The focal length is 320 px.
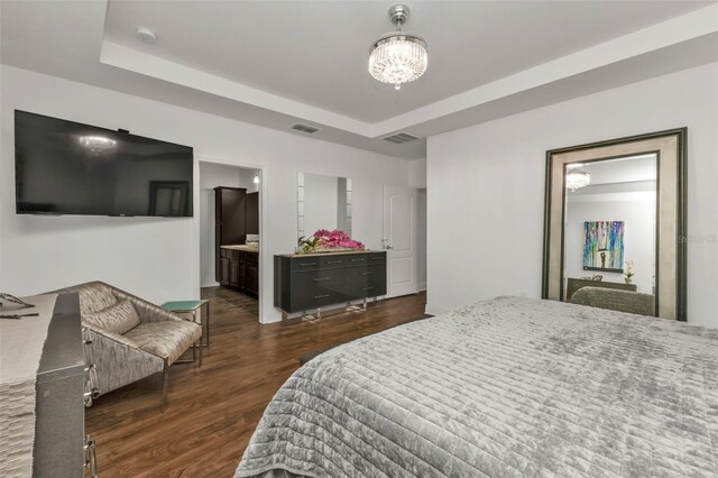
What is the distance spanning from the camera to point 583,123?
322 centimetres

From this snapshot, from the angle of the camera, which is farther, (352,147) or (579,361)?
(352,147)

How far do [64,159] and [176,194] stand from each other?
3.01 ft

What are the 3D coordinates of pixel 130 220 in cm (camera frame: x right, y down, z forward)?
(-234, -19, 323)

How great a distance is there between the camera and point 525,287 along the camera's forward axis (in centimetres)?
361

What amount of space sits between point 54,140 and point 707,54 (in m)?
5.08

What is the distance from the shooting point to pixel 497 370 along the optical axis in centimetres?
120

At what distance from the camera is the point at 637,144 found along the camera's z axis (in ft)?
9.46

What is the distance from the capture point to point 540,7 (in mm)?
2188

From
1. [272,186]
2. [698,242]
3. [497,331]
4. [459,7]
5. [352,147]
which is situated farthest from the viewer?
[352,147]

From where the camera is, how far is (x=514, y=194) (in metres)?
3.72

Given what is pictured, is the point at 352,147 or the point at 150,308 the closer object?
the point at 150,308

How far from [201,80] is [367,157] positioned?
2.95m

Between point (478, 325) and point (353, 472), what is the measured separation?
42.1 inches

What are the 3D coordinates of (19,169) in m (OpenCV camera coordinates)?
(-2.47, -0.50, 2.29)

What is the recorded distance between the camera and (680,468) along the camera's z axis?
2.33ft

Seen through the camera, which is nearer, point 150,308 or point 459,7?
point 459,7

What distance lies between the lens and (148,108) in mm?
3299

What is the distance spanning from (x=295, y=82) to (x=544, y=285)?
341cm

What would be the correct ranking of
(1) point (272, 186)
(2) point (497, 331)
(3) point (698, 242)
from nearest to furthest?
1. (2) point (497, 331)
2. (3) point (698, 242)
3. (1) point (272, 186)

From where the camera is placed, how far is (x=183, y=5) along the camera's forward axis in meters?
2.15

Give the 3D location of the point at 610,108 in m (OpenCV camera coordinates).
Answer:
(2.44, -1.27, 3.05)

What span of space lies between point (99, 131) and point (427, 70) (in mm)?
2972
